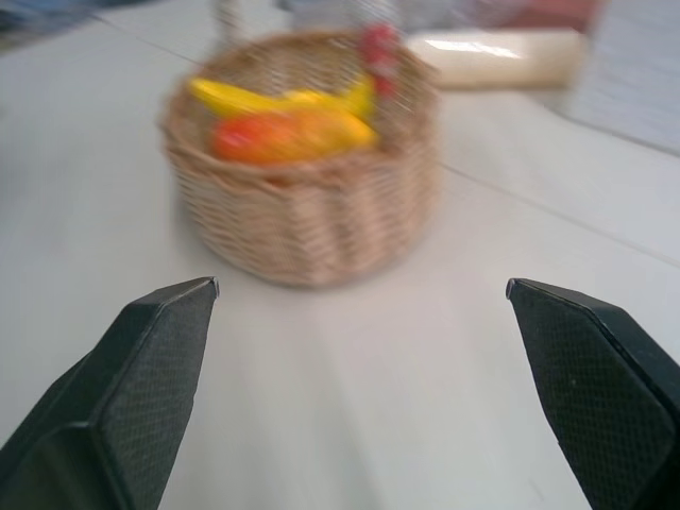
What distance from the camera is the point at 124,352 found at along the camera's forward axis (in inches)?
2.49

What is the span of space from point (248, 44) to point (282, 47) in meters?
0.031

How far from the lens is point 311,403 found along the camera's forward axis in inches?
9.65

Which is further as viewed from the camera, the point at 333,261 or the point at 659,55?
the point at 659,55

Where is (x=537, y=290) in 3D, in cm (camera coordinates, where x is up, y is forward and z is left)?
(-0.8, 8.9, -4.4)

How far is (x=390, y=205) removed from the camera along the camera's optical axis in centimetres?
26.6

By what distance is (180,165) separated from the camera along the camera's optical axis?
9.93 inches

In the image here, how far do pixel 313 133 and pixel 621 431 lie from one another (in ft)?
0.853

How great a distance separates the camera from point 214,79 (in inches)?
13.59

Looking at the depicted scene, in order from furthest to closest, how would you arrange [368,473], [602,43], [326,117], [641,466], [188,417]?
[602,43]
[326,117]
[368,473]
[188,417]
[641,466]

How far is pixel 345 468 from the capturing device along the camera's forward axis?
21.9 centimetres

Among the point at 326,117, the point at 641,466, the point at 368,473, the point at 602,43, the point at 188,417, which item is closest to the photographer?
the point at 641,466

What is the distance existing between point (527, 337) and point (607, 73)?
17.90 inches

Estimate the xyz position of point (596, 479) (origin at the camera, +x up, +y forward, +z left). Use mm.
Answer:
(-37, 68, -43)

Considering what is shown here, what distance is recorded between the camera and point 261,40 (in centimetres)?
35.9

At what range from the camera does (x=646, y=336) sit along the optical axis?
0.219ft

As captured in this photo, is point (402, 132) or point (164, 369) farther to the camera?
point (402, 132)

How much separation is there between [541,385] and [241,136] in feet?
0.831

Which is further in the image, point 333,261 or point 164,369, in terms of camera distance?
point 333,261

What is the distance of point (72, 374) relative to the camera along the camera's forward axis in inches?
2.38

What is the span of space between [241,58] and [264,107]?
7.3 centimetres

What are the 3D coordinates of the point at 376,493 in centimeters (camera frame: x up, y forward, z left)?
(-12.1, 21.0, -2.2)

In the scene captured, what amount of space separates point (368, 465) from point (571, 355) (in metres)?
0.173
